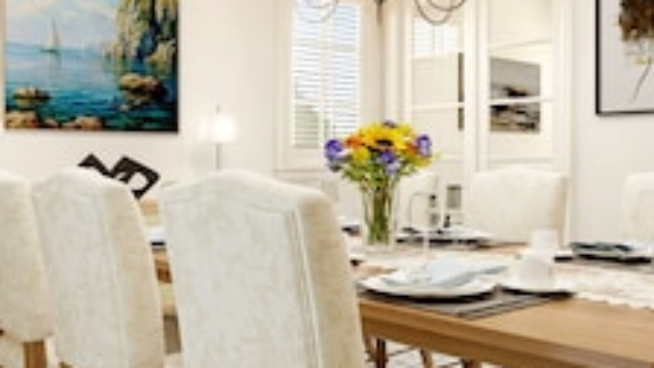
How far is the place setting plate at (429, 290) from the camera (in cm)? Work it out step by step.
Edges: (360, 287), (497, 291)
True span ~ 30.9 cm
Span in the image = sqrt((497 - 360)**2 + (291 - 287)**2) = 137 px
Focal length ~ 760 px
Distance from the camera = focal length * true span / span in the image = 760 * 30.9 / 137 = 171.4 cm
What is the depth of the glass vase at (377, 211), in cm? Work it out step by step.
Edges: (379, 184), (379, 248)
True span ~ 20.4 cm
Span in the image = 248 - 184 = 64 px
Distance from the camera = focal length * true span / span in the image = 760 * 20.4 / 64 = 242.2 cm
